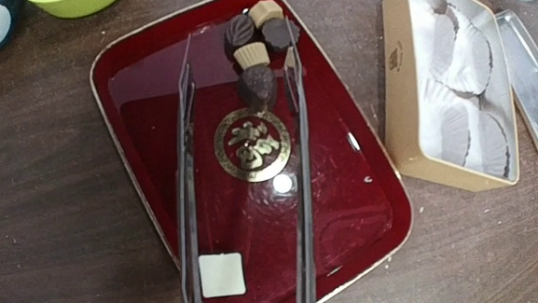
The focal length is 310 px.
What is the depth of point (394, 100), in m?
0.23
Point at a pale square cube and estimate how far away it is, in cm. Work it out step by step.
Pixel: (222, 275)
Endpoints: (220, 253), (224, 295)
Apparent size = sqrt((224 - 220)^2 + (295 - 253)^2) = 42 px
Actual size ≈ 2.7 cm
Depth = focal length * actual size / apparent size = 310 * 2.7 / 42 = 19.9 cm
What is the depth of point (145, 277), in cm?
21.0
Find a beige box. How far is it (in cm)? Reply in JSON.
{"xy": [398, 84], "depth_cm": 22.1}
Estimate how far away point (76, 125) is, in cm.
21.7
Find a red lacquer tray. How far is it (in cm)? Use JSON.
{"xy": [333, 196], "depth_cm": 22.6}
